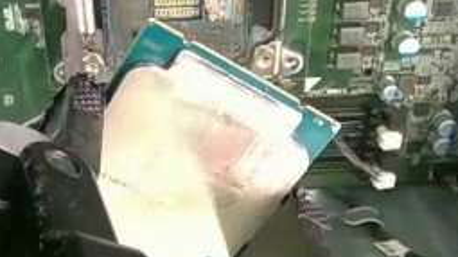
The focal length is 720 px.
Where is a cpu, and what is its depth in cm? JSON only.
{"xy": [200, 159], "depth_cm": 14.3}
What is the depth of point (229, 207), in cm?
15.0
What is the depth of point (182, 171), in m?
0.145
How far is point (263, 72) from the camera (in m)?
0.290
